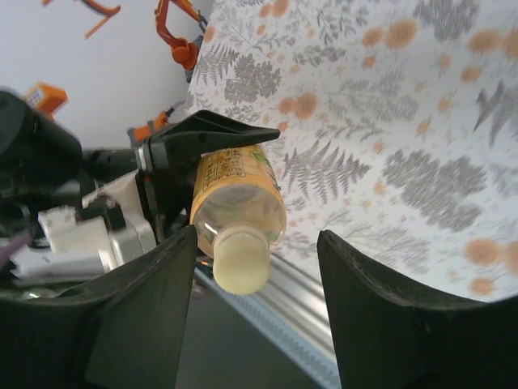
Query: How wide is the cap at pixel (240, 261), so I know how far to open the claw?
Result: approx. 0.029 m
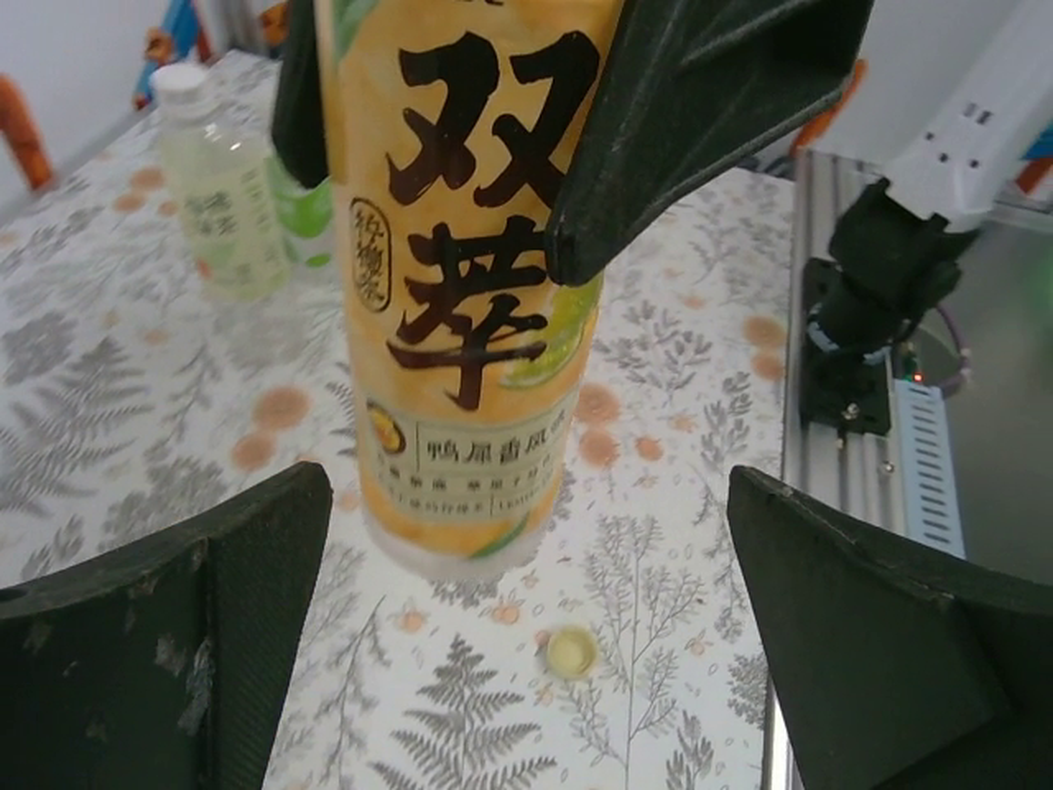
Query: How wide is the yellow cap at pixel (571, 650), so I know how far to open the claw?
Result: approx. 0.031 m
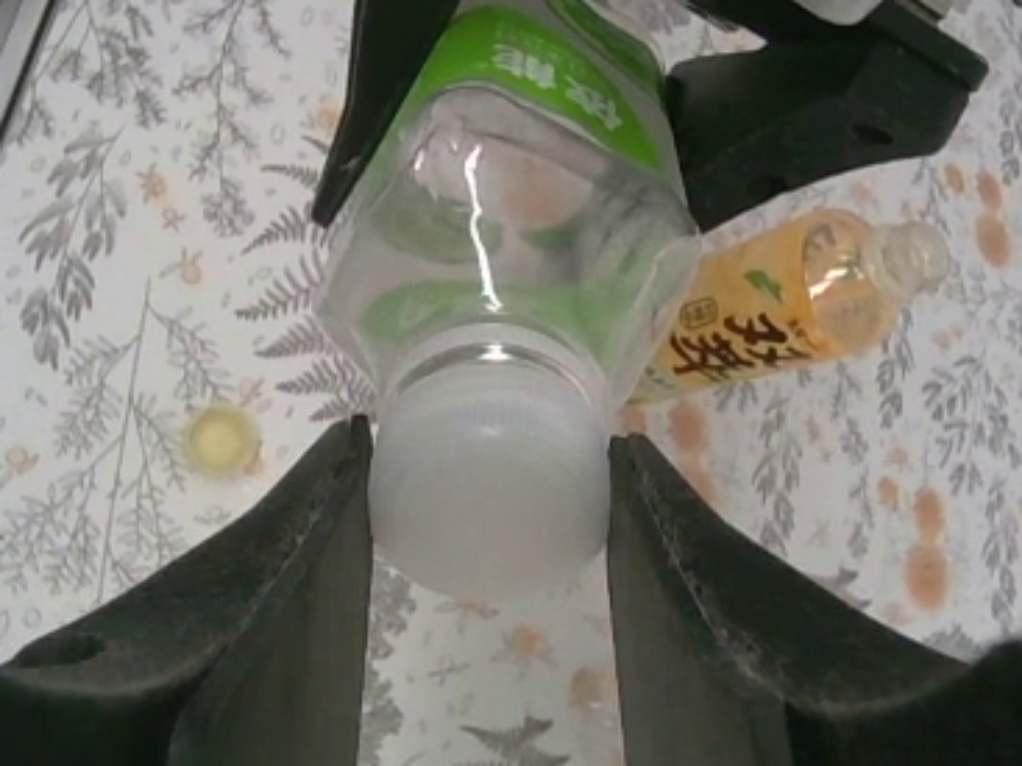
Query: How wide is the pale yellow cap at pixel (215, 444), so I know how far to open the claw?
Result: approx. 0.032 m
